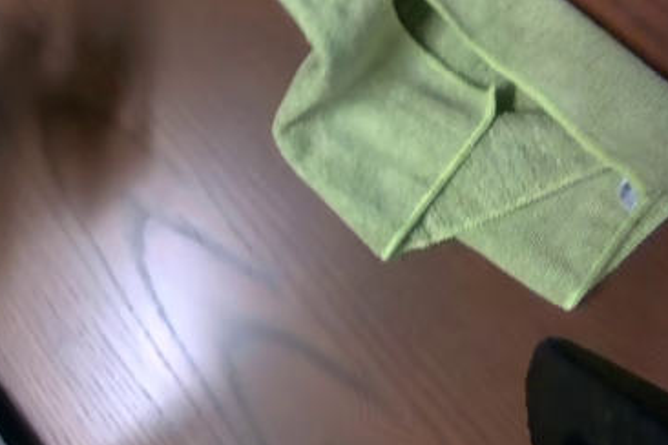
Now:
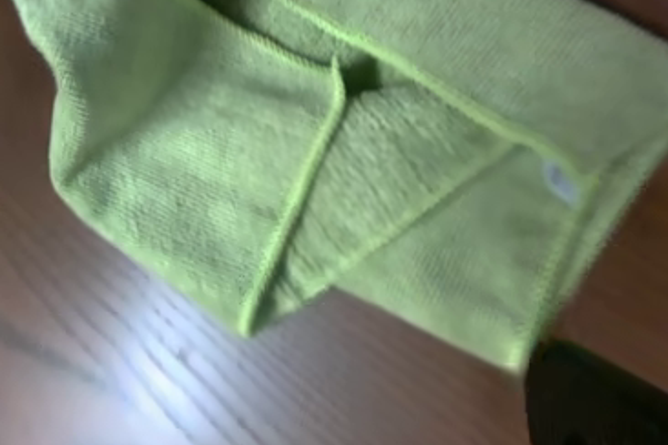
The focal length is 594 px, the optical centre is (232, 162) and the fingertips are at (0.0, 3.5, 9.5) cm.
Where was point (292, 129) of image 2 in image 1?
[452, 127]
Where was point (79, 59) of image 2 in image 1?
[336, 56]
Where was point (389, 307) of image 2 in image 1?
[491, 257]
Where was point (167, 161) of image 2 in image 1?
[353, 131]
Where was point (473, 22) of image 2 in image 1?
[597, 85]
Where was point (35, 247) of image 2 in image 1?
[225, 176]
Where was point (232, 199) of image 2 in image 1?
[397, 166]
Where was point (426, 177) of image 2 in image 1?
[539, 178]
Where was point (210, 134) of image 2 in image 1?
[391, 118]
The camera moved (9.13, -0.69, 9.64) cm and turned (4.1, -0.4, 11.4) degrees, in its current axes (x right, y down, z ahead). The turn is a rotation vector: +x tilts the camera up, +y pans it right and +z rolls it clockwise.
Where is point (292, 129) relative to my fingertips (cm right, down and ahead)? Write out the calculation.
In image 1: (452, 127)
Lens distortion: small
With the camera's turn undone = (452, 127) rotated by (-4.1, 0.4, -11.4) degrees = (449, 126)
Disparity in x = 449 - 292 = 157 px
Pixels from centre = 449 - 232 = 217 px
Depth = (focal length * move right - pixels from centre * move ahead) / disparity = (594 * 9.13 - 217 * 9.64) / 157 = (5423.22 - 2091.88) / 157 = 3331.34 / 157 = 21.2 cm
Right of the camera = (x - centre x) * depth / focal length = (292 - 232) * 21.2 / 594 = 2.1 cm
Down from the camera = (y - centre y) * depth / focal length = (129 - 162) * 21.2 / 594 = -1.2 cm
Offset = (right, down, depth) - fingertips = (2.1, -1.2, 21.2) - (0.0, 3.5, 9.5) = (2.1, -4.7, 11.7) cm
Between the fingers? no
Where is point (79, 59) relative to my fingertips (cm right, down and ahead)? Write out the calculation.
In image 1: (336, 56)
Lens distortion: small
With the camera's turn undone = (336, 56) rotated by (-4.1, 0.4, -11.4) degrees = (320, 80)
Disparity in x = 320 - 79 = 241 px
Pixels from centre = 320 - 232 = 88 px
Depth = (focal length * move right - pixels from centre * move ahead) / disparity = (594 * 9.13 - 88 * 9.64) / 241 = (5423.22 - 848.32) / 241 = 4574.9 / 241 = 19.0 cm
Right of the camera = (x - centre x) * depth / focal length = (79 - 232) * 19.0 / 594 = -4.9 cm
Down from the camera = (y - centre y) * depth / focal length = (59 - 162) * 19.0 / 594 = -3.3 cm
Offset = (right, down, depth) - fingertips = (-4.9, -3.3, 19.0) - (0.0, 3.5, 9.5) = (-4.9, -6.8, 9.5) cm
Between the fingers? no
